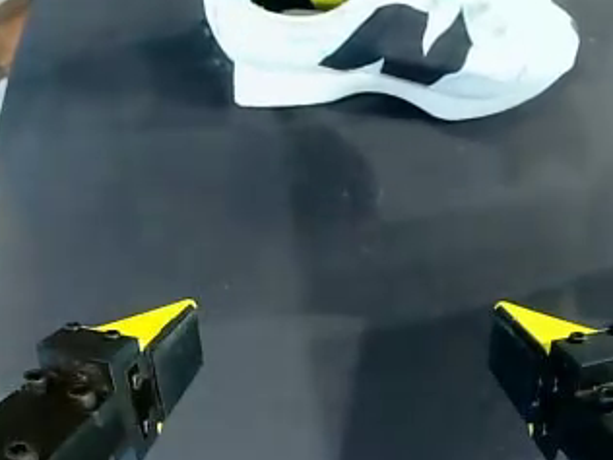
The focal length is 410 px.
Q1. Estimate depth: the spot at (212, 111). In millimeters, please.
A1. About 304 millimetres from the camera.

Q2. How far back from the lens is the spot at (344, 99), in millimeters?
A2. It's 300 millimetres away.

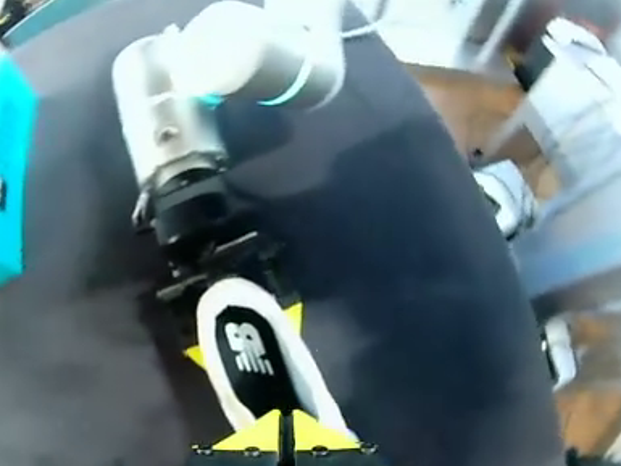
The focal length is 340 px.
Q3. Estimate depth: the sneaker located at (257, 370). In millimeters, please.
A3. About 300 millimetres from the camera.

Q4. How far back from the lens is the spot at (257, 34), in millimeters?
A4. It's 263 millimetres away.

